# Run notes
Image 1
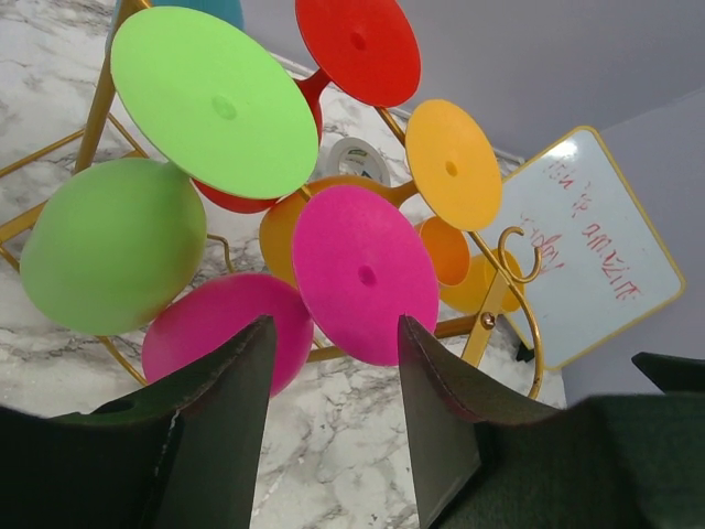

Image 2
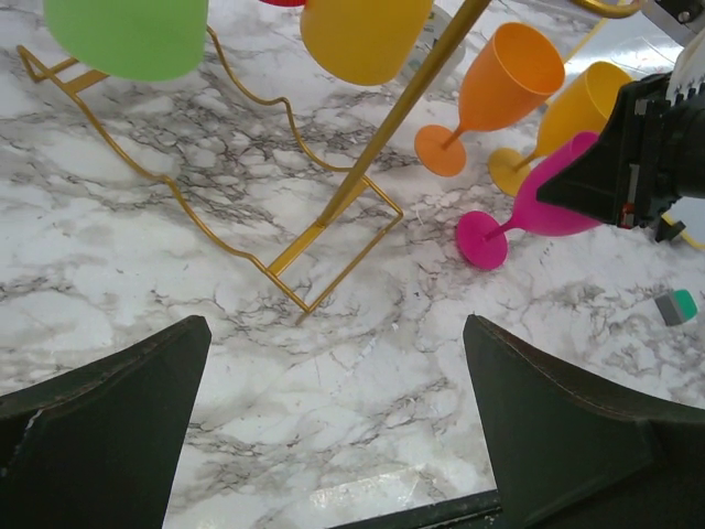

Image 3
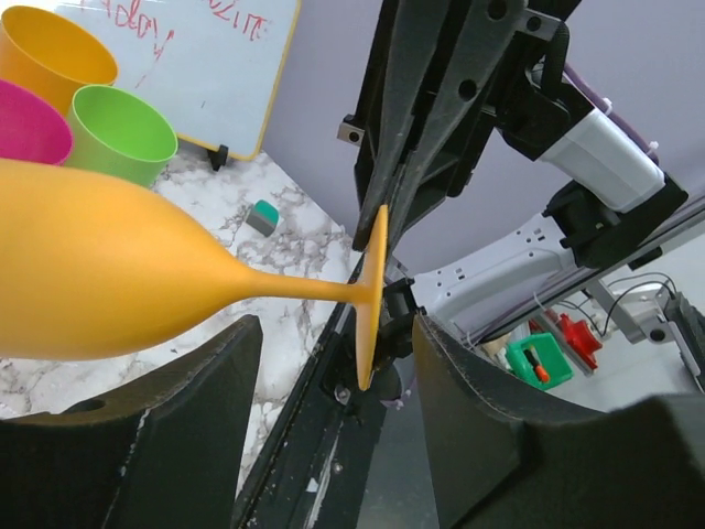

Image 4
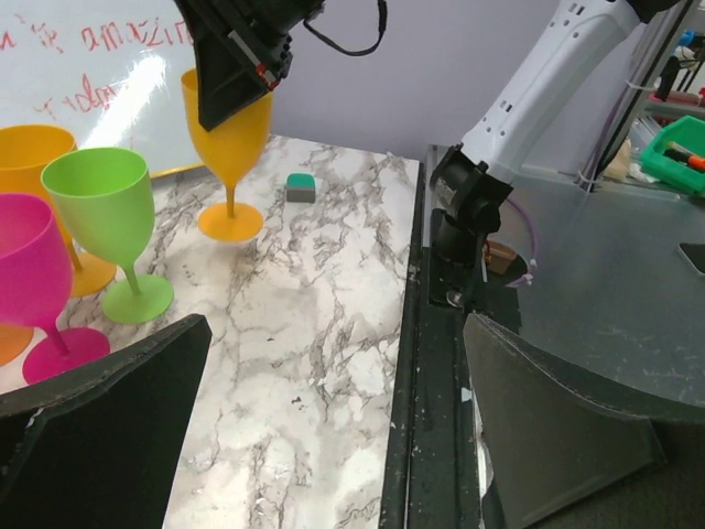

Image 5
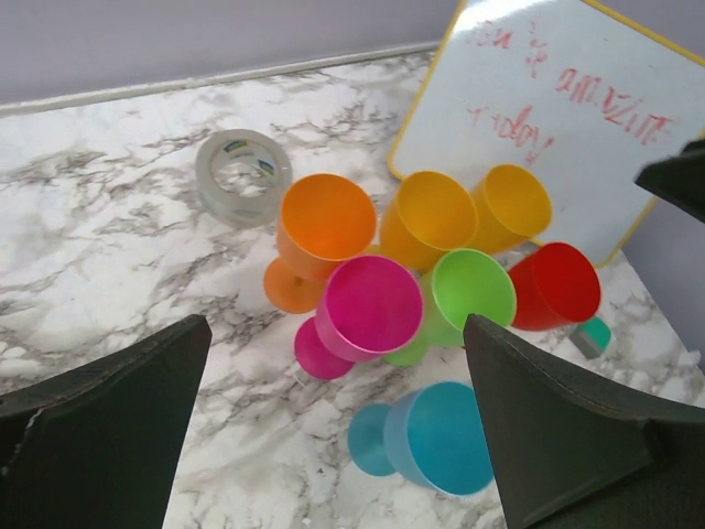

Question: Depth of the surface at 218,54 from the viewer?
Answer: about 22.2 inches

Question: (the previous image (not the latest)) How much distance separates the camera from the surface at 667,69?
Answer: about 44.1 inches

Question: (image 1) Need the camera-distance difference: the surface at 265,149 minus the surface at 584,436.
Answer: about 4.6 inches

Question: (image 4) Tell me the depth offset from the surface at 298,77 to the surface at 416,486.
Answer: about -15.6 inches

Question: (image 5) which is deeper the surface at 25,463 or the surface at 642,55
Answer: the surface at 642,55

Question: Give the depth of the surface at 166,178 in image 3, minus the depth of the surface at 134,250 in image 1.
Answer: 15.8 inches

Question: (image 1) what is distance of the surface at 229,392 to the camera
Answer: about 3.6 inches

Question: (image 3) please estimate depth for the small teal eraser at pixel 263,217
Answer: about 26.0 inches

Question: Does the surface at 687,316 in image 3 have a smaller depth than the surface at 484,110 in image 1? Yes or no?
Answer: yes

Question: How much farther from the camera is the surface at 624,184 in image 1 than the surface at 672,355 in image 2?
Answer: 3.7 inches

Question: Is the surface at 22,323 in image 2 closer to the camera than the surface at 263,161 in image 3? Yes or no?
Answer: yes

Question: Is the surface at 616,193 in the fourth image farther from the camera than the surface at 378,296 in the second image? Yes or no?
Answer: yes

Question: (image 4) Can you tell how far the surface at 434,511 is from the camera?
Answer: about 14.2 inches

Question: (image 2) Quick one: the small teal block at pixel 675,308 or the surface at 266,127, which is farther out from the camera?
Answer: the small teal block at pixel 675,308

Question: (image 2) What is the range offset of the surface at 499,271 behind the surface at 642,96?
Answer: about 9.9 inches

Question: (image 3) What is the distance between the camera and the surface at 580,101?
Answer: about 12.6 inches

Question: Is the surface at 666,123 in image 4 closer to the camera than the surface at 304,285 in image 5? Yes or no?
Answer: no

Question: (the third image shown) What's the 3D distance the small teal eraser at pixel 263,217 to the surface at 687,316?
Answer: about 25.5 inches

